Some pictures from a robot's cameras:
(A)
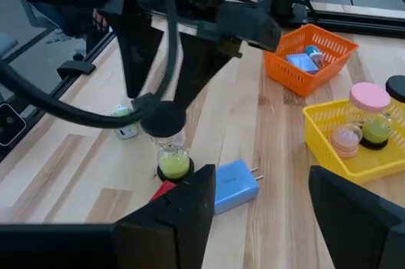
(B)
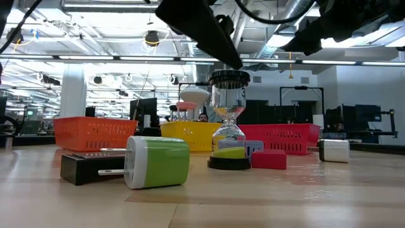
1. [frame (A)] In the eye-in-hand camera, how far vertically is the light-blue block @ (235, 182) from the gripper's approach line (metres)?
down by 0.10 metres
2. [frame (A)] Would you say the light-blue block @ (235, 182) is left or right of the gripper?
left
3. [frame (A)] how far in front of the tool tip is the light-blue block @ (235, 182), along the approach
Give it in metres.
around 0.15 metres
